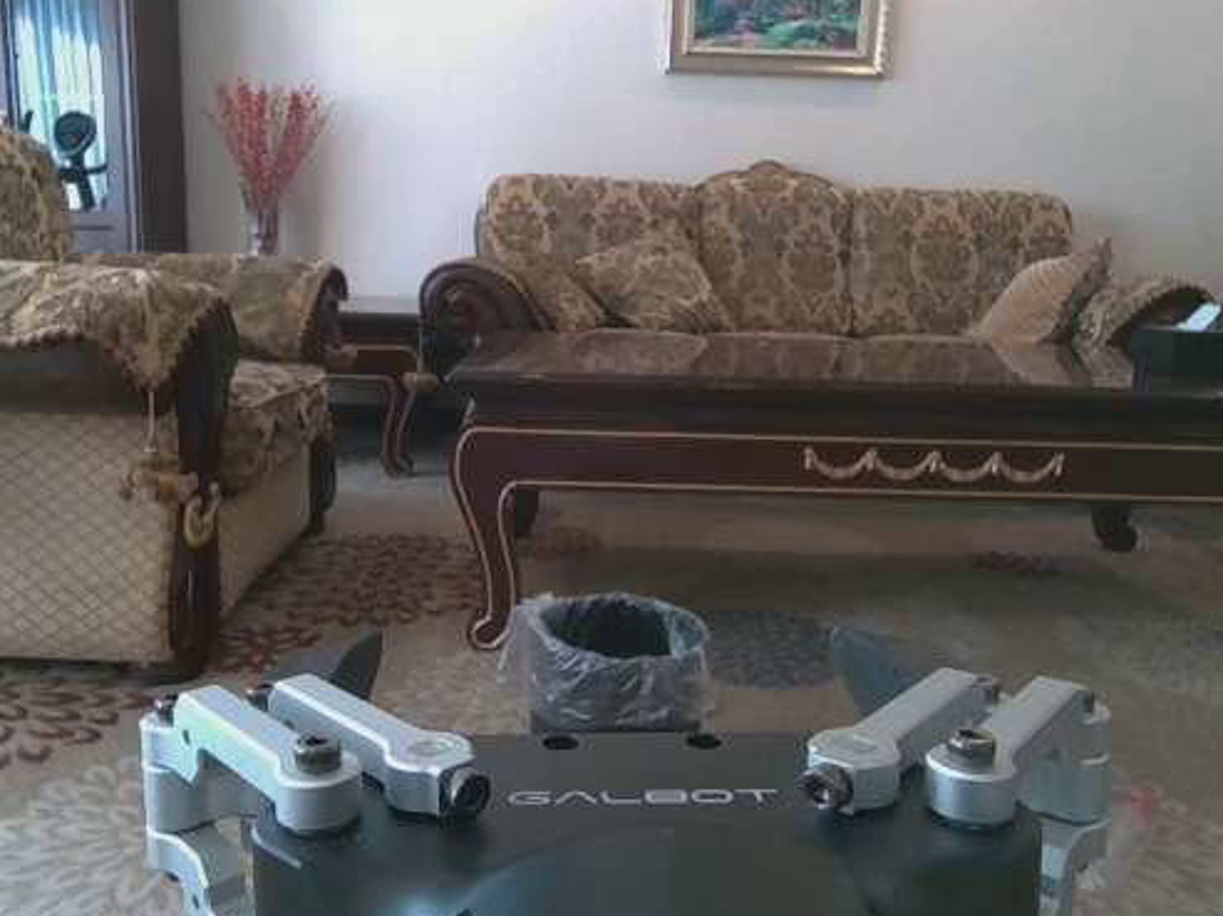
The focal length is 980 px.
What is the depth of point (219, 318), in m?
1.474
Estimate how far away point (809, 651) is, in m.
1.805
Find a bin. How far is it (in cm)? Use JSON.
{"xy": [606, 664], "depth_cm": 110.6}
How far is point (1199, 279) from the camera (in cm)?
362.0
